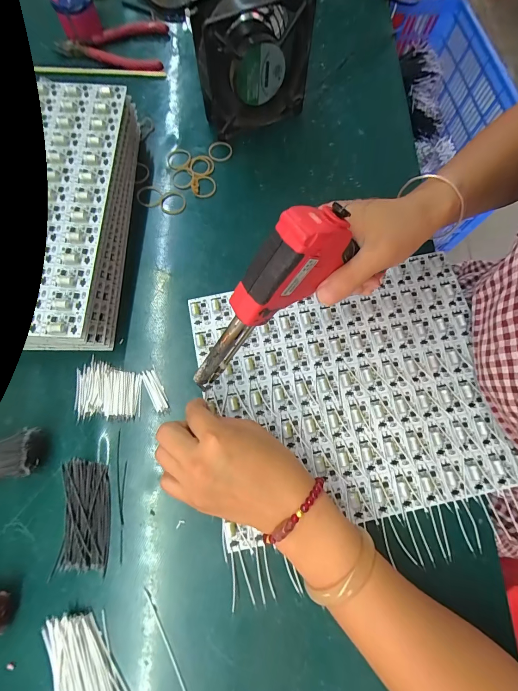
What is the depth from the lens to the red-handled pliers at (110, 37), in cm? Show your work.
Edges: (64, 55), (158, 60)
Actual size across the line of sight: about 13.1 cm
Size in pixels = sqrt((158 - 64)^2 + (60 - 55)^2) = 94 px
Focal length: about 310 px
Distance from the camera = focal length * actual size / size in pixels = 310 * 13.1 / 94 = 43.2 cm
